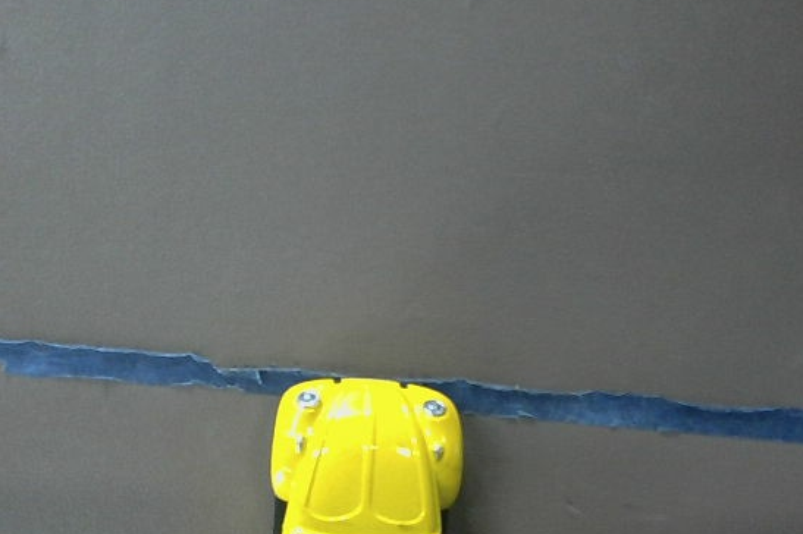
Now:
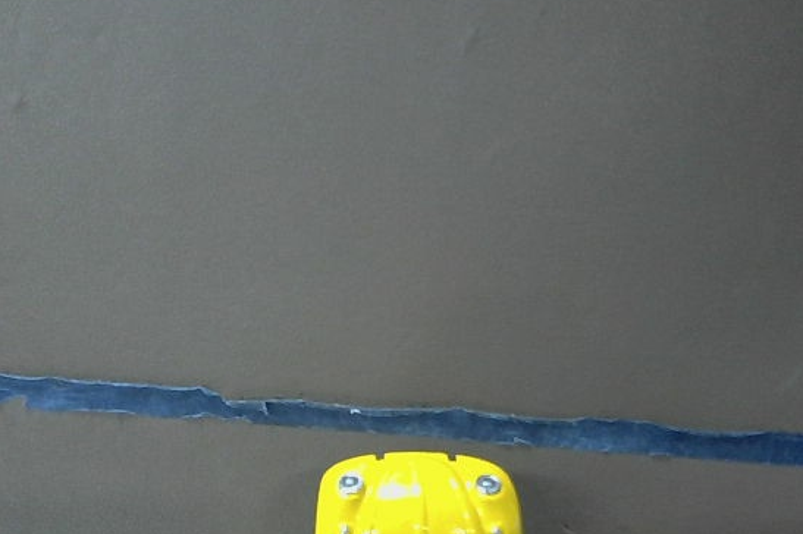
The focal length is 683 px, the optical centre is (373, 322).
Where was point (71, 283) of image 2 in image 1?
[54, 242]
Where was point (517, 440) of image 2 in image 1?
[521, 414]
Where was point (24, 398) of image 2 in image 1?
[3, 362]
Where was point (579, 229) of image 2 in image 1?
[589, 194]
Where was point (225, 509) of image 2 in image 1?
[215, 482]
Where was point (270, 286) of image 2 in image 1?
[265, 249]
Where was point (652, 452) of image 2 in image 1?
[660, 427]
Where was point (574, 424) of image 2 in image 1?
[581, 398]
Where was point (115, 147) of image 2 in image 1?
[102, 98]
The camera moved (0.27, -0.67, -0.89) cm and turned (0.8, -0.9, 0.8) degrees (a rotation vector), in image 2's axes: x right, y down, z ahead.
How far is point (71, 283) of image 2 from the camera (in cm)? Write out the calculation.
Same point in image 1: (54, 242)
Lens distortion: small
Corrected for the turn = (54, 242) rotated by (-0.8, 0.9, -0.8) degrees = (66, 257)
Disparity in y = 257 - 283 = -26 px
Pixels from centre = 257 - 322 = -65 px
Depth = (focal length * move down - pixels from centre * move ahead) / disparity = (683 * (-0.67) - (-65) * (-0.89)) / (-26) = (-457.61 - 57.85) / (-26) = -515.46 / (-26) = 19.8 cm
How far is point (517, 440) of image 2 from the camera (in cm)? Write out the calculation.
Same point in image 1: (521, 414)
Lens distortion: small
Corrected for the turn = (521, 414) rotated by (-0.8, 0.9, -0.8) degrees = (534, 422)
Disparity in y = 422 - 440 = -18 px
Pixels from centre = 422 - 322 = 100 px
Depth = (focal length * move down - pixels from centre * move ahead) / disparity = (683 * (-0.67) - 100 * (-0.89)) / (-18) = (-457.61 - (-89)) / (-18) = -368.61 / (-18) = 20.5 cm
